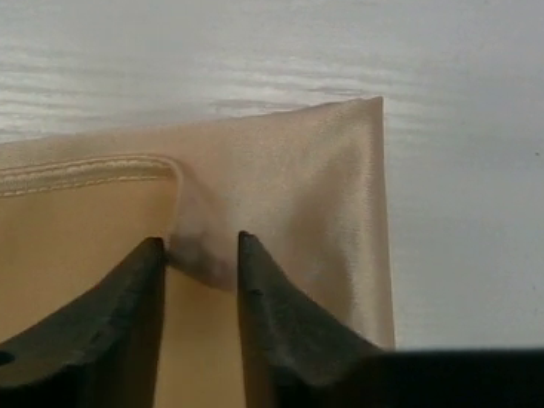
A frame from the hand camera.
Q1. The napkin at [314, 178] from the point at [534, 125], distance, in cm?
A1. 7.4 cm

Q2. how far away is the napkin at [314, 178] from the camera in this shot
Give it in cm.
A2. 17.9 cm

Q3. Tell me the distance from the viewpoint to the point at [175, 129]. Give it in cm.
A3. 16.8 cm

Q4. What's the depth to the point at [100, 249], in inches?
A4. 6.6 in

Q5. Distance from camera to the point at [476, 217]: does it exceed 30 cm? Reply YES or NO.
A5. NO

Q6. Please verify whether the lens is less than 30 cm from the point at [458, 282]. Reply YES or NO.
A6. YES

